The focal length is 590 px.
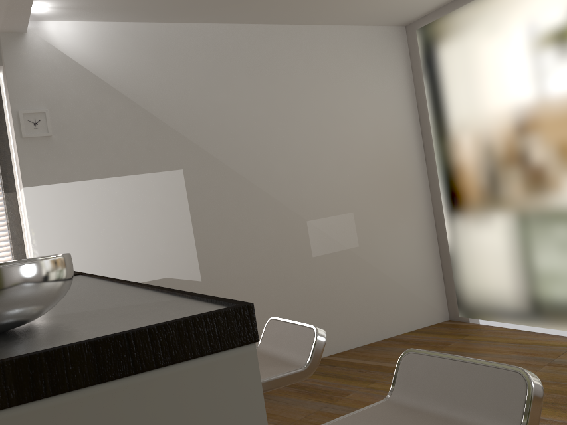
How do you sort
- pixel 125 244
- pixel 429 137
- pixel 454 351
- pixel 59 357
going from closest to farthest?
pixel 59 357 → pixel 125 244 → pixel 454 351 → pixel 429 137

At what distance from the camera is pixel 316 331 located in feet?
6.34

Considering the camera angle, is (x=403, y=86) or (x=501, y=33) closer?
(x=501, y=33)

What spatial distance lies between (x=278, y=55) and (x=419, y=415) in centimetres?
388

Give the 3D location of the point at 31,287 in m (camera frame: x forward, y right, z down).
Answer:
(0.86, -0.37, 0.11)

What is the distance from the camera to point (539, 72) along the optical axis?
423 cm

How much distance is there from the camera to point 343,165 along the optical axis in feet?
16.5

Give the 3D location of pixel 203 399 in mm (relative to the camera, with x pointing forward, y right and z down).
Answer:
(770, -105, 243)

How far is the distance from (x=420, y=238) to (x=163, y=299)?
4559 millimetres

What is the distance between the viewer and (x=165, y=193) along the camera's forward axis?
14.1 ft

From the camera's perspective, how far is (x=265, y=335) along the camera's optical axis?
223 cm

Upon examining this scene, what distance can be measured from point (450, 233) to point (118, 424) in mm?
4844

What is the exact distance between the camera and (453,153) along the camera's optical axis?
5091 mm

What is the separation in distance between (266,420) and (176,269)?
358 cm

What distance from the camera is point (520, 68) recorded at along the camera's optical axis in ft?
14.3

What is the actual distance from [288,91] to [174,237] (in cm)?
153

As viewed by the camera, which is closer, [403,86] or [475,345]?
[475,345]

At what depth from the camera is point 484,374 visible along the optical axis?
50.8 inches

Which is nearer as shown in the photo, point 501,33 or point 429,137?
point 501,33

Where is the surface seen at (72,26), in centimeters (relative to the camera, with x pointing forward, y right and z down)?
(407, -146, -128)

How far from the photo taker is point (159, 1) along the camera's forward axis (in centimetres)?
395

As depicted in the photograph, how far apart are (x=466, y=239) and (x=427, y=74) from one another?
150cm

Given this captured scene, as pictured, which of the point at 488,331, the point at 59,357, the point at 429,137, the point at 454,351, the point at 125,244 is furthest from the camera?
the point at 429,137
